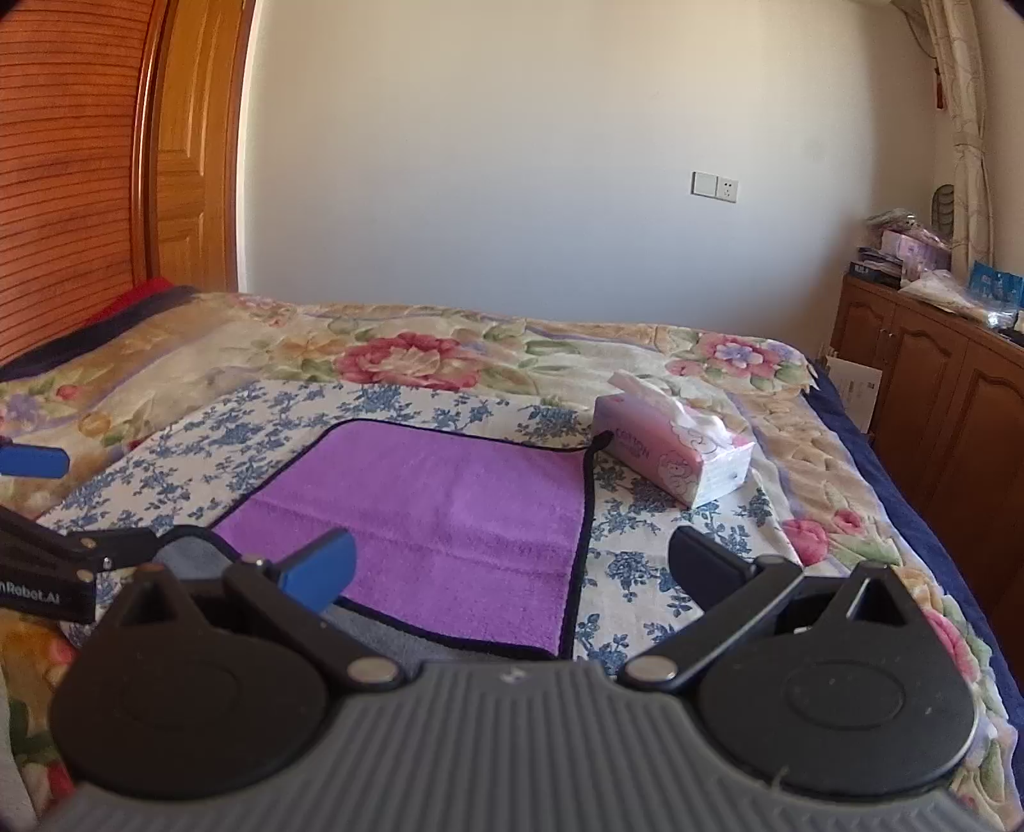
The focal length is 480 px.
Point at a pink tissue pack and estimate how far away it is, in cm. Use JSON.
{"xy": [684, 448], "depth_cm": 39.7}
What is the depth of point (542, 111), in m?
1.368
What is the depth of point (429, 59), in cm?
132.0
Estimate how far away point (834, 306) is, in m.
1.456
